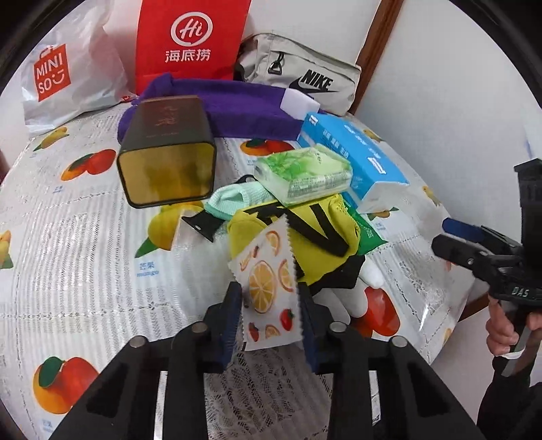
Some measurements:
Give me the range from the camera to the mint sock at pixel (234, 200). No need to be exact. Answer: 17 centimeters.
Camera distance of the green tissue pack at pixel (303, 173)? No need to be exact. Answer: 14 centimeters.
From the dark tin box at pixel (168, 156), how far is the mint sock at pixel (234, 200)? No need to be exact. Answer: 6 centimeters.
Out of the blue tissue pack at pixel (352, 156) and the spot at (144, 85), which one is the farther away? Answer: The spot at (144, 85).
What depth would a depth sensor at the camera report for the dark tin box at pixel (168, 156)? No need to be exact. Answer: 13 centimeters.
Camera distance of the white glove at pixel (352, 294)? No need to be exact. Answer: 15 centimeters.
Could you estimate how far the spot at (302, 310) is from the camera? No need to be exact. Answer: 9 centimeters.
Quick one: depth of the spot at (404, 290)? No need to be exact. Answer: 18 centimeters.
